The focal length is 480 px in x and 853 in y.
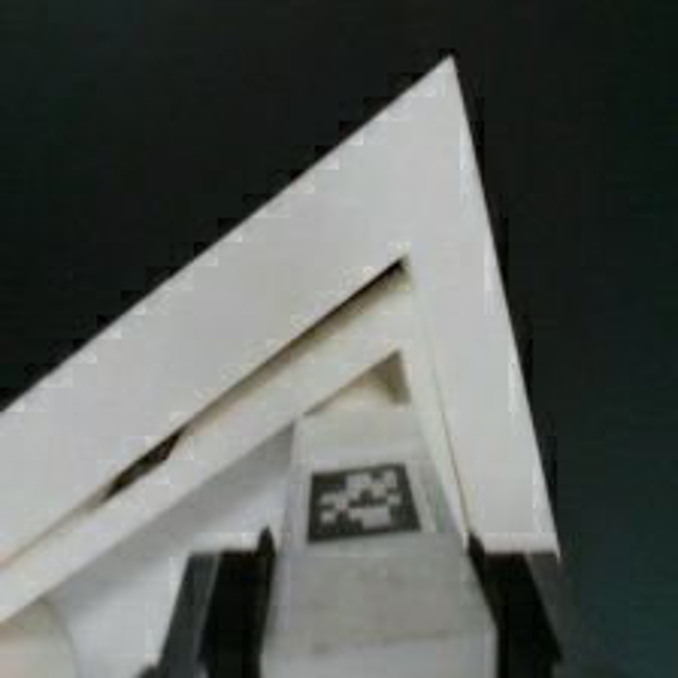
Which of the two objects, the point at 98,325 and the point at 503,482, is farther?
the point at 98,325

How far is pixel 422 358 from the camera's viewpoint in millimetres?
118

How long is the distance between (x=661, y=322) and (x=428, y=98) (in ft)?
0.294

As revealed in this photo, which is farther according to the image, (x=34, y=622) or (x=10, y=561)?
(x=34, y=622)

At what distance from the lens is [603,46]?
13.8cm

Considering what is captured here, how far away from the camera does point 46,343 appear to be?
0.145 meters

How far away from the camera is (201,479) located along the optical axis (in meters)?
0.121

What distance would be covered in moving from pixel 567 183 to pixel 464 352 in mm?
51

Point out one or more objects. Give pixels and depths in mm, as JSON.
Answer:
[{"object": "slab", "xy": [364, 258], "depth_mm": 116}]

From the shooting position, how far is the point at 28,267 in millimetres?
142

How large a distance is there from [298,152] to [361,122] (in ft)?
0.063

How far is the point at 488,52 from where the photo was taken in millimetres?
138

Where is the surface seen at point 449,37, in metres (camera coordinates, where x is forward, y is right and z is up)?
(0.137, 0.030, 0.048)

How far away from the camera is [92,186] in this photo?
0.460ft

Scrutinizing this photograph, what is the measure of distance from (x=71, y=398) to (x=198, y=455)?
3.2 centimetres

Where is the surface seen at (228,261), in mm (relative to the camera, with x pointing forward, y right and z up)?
(116, -28, 10)

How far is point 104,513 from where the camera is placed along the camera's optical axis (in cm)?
12.2
